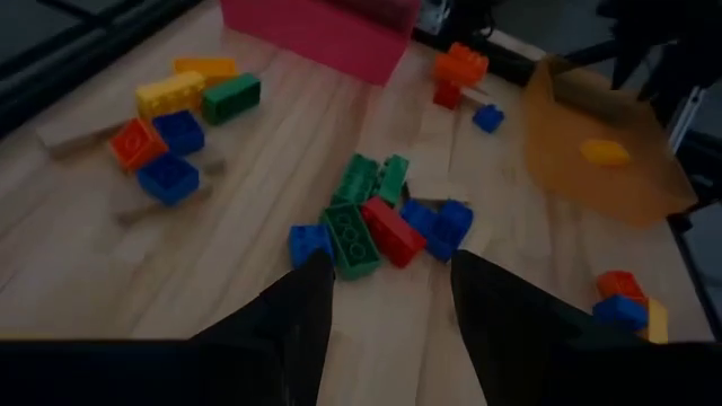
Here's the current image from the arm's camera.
[INFO] forward reach from the jaw tips to the tan wooden block @ <133, 203> (cm): 17.3
[INFO] end effector lateral offset to the tan wooden block @ <133, 203> (cm; positive means right): -19.3
[INFO] TCP advance needed to reach the blue studded plastic brick @ <169, 178> (cm): 17.5
[INFO] the blue studded plastic brick @ <169, 178> L/R of the fingertips: left
